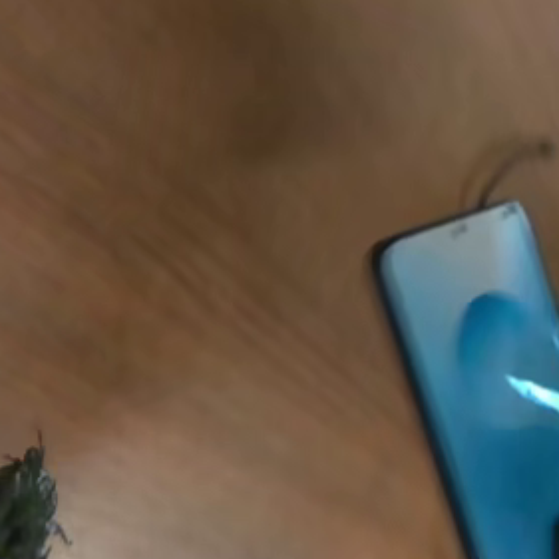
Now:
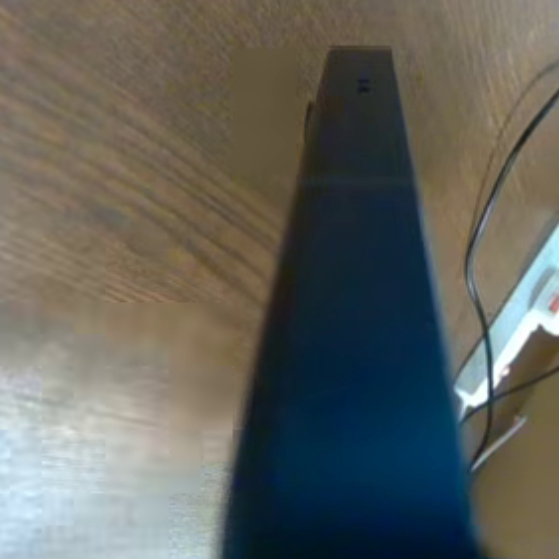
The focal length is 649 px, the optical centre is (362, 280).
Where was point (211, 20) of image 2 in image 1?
[156, 84]
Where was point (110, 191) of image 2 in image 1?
[87, 208]
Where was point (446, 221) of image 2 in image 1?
hidden
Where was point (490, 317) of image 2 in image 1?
hidden
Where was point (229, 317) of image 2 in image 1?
[211, 344]
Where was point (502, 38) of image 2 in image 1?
[432, 118]
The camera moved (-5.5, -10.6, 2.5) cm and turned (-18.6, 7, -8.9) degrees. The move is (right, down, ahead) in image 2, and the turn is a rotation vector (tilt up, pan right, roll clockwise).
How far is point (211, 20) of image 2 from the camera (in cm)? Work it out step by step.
In image 1: (156, 84)
Lens distortion: small
With the camera's turn undone = (156, 84) rotated by (18.6, -7, 8.9) degrees = (76, -247)
Parallax in y = -247 − 20 = -267 px
Pixels from centre = -247 − 280 = -527 px
Depth = (focal length × move down − pixels from centre × move ahead) ÷ parallax = (649 × (-10.6) − (-527) × 2.5) ÷ (-267) = (-6879.4 − (-1317.5)) ÷ (-267) = -5561.9 ÷ (-267) = 20.8 cm
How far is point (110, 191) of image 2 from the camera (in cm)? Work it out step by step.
In image 1: (87, 208)
Lens distortion: small
With the camera's turn undone = (87, 208) rotated by (18.6, -7, 8.9) degrees = (-15, -93)
Parallax in y = -93 − 191 = -284 px
Pixels from centre = -93 − 280 = -373 px
Depth = (focal length × move down − pixels from centre × move ahead) ÷ parallax = (649 × (-10.6) − (-373) × 2.5) ÷ (-284) = (-6879.4 − (-932.5)) ÷ (-284) = -5946.9 ÷ (-284) = 20.9 cm
